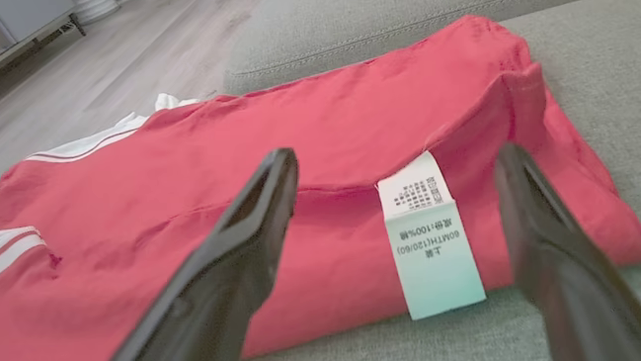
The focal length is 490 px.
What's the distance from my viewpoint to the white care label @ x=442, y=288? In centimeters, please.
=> 16 cm
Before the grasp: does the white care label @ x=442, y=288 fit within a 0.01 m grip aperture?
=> Nope
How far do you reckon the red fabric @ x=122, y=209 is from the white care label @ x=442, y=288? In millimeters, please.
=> 208 mm
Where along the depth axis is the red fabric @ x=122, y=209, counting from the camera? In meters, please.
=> 0.28 m
